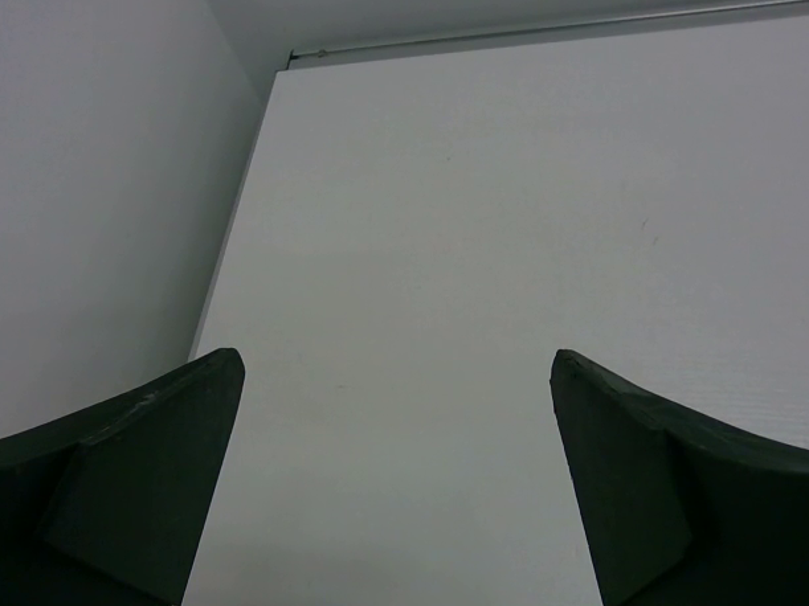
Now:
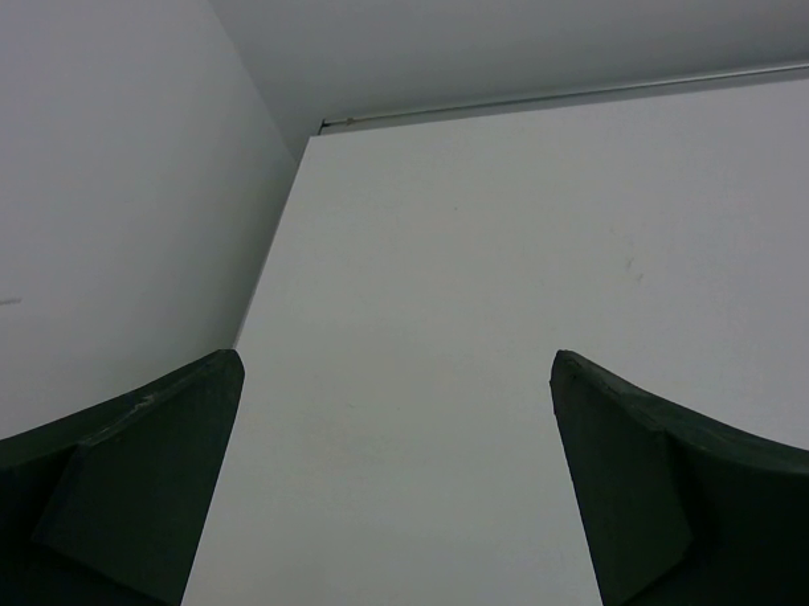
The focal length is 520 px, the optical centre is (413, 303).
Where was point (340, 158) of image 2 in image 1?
[314, 97]
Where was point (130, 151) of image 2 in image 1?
[62, 89]
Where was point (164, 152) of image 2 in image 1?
[106, 90]
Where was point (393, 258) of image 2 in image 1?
[380, 216]
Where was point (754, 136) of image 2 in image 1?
[780, 78]
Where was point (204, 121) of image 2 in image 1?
[152, 51]
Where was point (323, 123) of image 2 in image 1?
[292, 55]
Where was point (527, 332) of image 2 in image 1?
[534, 302]
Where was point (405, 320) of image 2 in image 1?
[397, 288]
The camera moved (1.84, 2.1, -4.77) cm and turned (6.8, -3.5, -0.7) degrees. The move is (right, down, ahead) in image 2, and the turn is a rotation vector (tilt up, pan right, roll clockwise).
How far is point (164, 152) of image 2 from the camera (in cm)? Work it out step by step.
Match in image 1: (106, 90)
Lens distortion: small
With the camera's turn undone = (106, 90) rotated by (-6.8, 3.5, 0.7) degrees = (160, 161)
Disparity in y = 161 − 152 = 9 px, too small to triangulate
Depth by eye ≈ 51.9 cm
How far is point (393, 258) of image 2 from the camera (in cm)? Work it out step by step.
Match in image 1: (380, 216)
Lens distortion: small
With the camera's turn undone = (380, 216) rotated by (-6.8, 3.5, 0.7) degrees = (413, 278)
Disparity in x = 413 − 393 = 20 px
Pixels from centre = 413 − 413 = 0 px
Depth = (focal length × move right − pixels from centre × move ahead) ÷ disparity = (520 × 1.84 − 0 × (-4.77)) ÷ 20 = (956.8 − 0) ÷ 20 = 956.8 ÷ 20 = 47.8 cm
